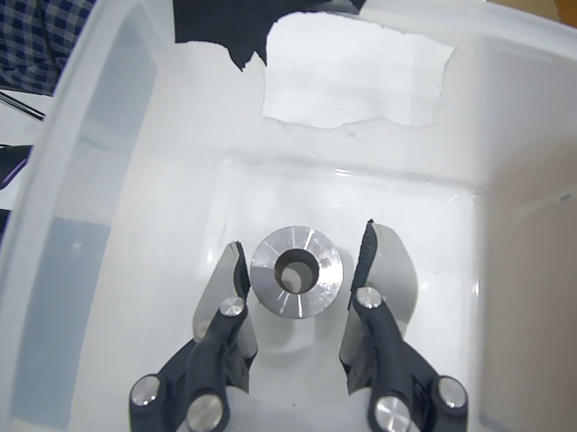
the torn white label at (349, 71) end-to-end length: 7 cm
camera range to the torn white label at (349, 71): 10 cm
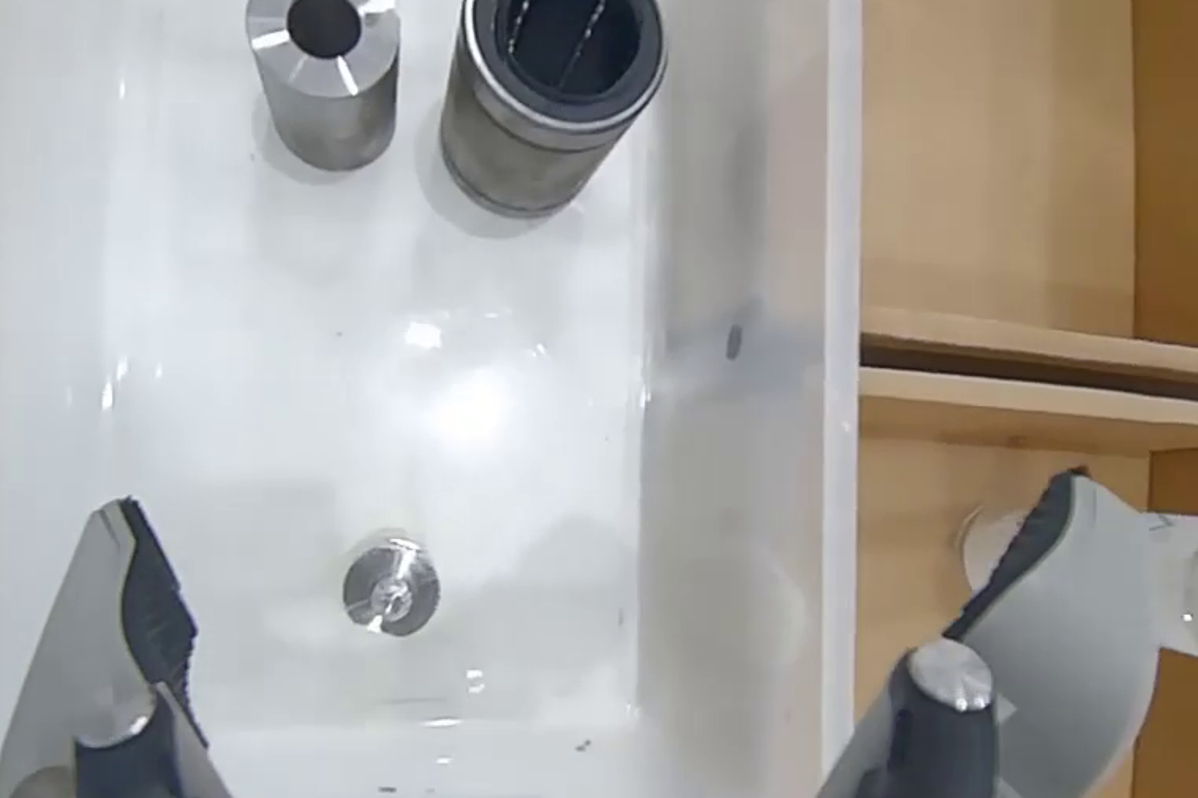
camera range to the small upright steel pin at (388, 587): 20 cm
